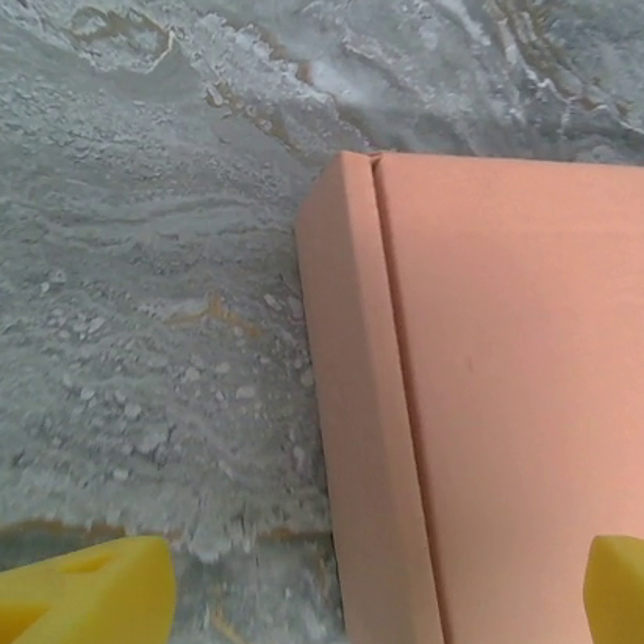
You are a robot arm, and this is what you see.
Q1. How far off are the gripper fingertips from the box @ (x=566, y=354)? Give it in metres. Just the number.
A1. 0.061

